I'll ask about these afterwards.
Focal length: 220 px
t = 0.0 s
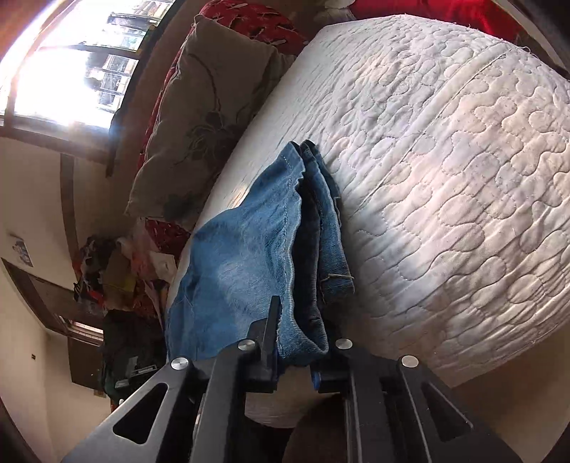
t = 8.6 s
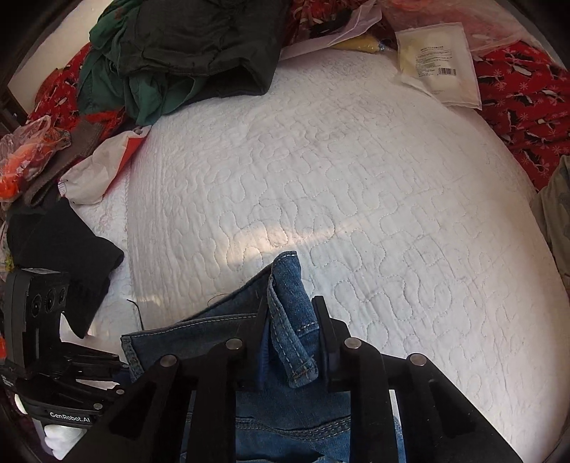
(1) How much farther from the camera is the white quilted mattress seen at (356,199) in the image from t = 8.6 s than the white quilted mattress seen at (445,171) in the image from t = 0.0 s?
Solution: 9.0 cm
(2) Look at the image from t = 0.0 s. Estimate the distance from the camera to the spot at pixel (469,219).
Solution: 8.3 cm
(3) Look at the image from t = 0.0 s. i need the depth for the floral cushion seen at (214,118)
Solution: 45.5 cm
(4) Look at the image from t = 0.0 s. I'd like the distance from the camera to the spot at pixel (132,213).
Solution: 60.0 cm
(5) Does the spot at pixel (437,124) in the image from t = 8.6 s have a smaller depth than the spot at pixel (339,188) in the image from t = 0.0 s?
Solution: No
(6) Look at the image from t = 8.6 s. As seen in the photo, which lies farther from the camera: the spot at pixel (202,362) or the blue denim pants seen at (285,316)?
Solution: The blue denim pants seen at (285,316)
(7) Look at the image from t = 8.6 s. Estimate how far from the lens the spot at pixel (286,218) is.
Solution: 19.0 cm
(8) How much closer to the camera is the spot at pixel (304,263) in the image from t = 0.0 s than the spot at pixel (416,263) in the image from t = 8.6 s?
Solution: 4.4 cm
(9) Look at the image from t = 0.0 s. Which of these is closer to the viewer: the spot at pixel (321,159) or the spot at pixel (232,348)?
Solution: The spot at pixel (232,348)
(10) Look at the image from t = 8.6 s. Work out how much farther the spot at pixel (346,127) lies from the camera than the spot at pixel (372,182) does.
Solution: 3.3 cm
